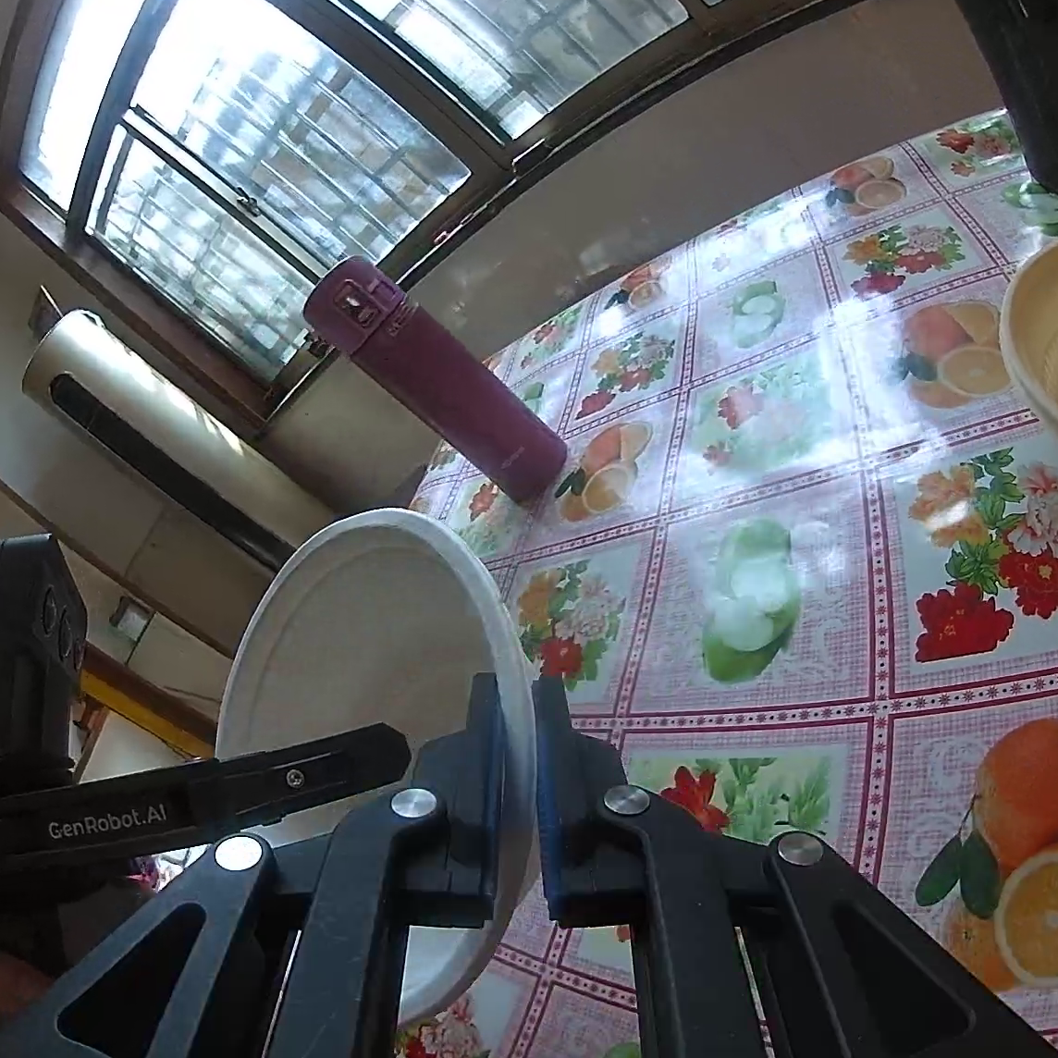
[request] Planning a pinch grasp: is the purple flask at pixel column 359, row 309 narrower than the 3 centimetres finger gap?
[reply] No
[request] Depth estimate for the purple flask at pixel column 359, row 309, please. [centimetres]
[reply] Roughly 34 centimetres
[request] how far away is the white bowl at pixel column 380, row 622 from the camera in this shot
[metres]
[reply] Roughly 0.19 metres
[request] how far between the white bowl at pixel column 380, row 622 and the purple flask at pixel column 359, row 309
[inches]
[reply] Roughly 10 inches
